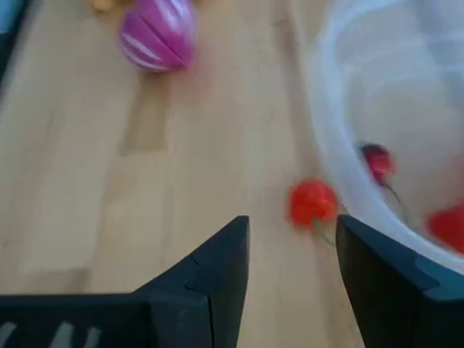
**How far must the jaws travel forward to reach the level of the small red fruit?**
2.0in

**am I lined up on the small red fruit to within 2in**
yes

